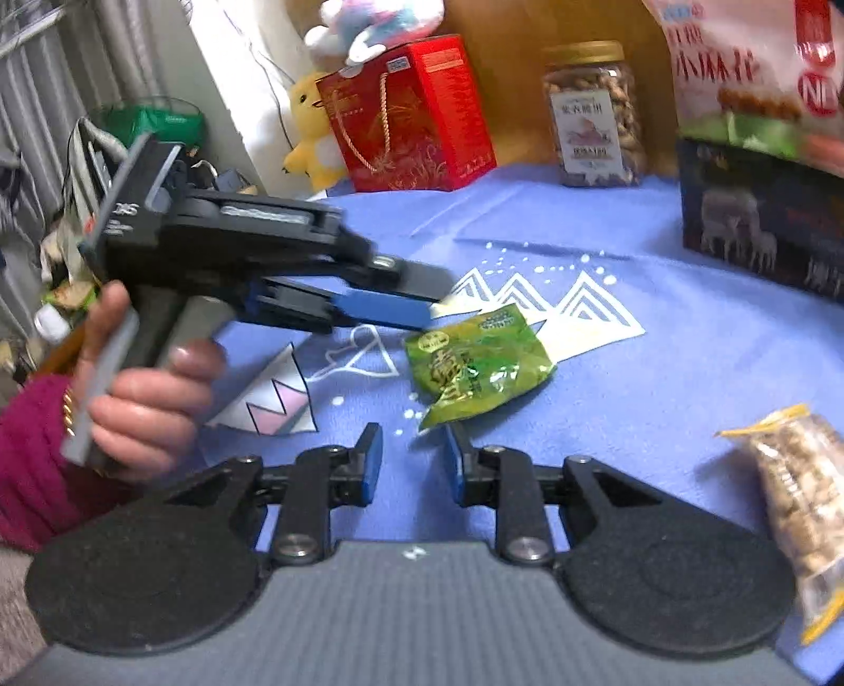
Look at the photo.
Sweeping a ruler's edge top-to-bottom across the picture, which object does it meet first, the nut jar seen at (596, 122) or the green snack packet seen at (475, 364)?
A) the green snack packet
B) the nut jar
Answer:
B
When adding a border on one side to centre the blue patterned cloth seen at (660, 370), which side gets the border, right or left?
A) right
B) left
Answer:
A
